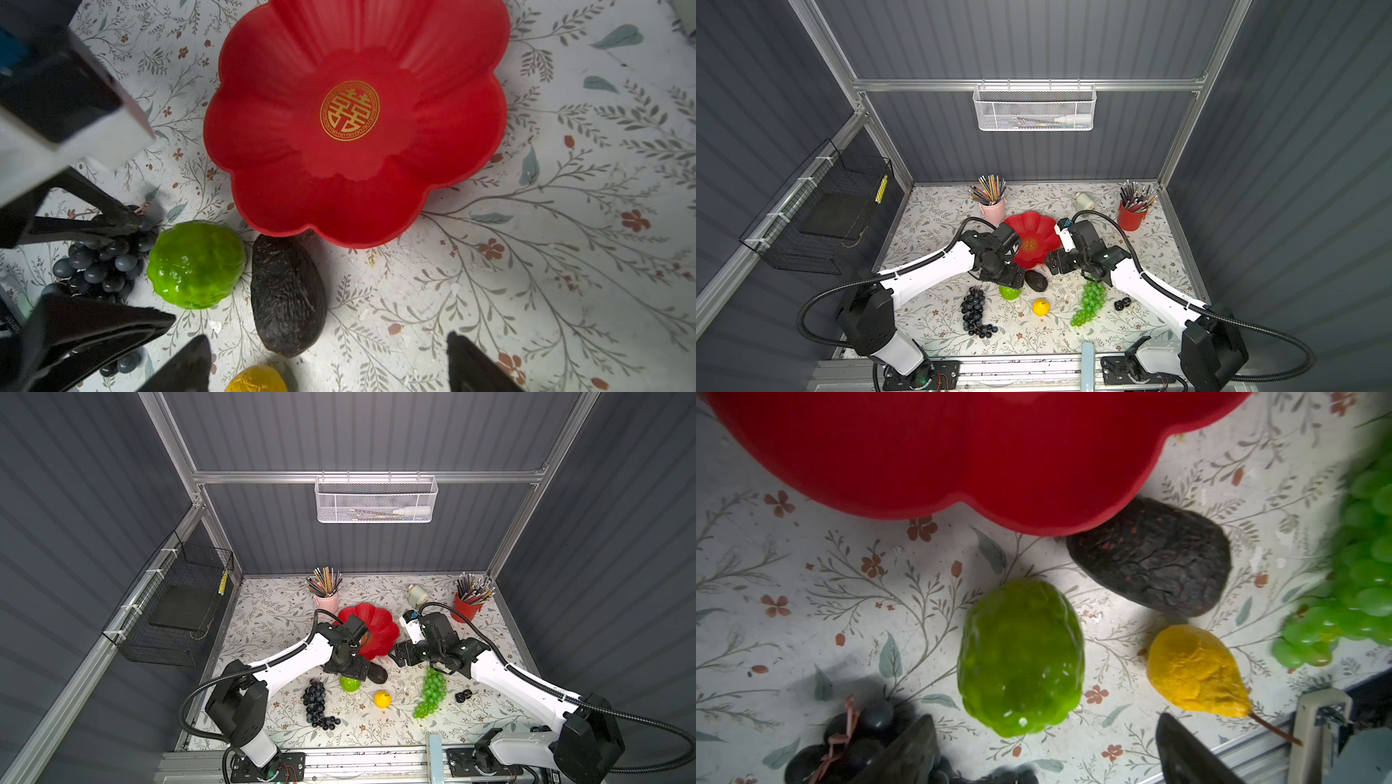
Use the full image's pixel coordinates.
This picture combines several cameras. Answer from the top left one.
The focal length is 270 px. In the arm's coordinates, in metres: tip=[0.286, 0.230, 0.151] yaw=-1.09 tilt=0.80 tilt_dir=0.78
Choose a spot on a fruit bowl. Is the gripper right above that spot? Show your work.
Fruit bowl: at (440, 42)
Where the gripper would land: (379, 310)
Offset right in the image ≈ 0.068 m
Offset up in the image ≈ 0.205 m
Image right, in the arm's axes = (cos(yaw), sin(yaw)) = (cos(-1.09), sin(-1.09)) = (0.462, -0.887)
Image up, in the arm's axes = (-sin(yaw), cos(yaw)) = (0.887, 0.462)
Move = offset right * image right + offset up * image up = 0.068 * (0.462, -0.887) + 0.205 * (0.887, 0.462) = (0.213, 0.034) m
Goal = tip + move = (0.286, 0.230) + (0.213, 0.034) = (0.499, 0.264) m
Length of the move = sqrt(0.213^2 + 0.034^2) = 0.216 m
Lined up (within 0.02 m)? 0.216 >= 0.02, so no
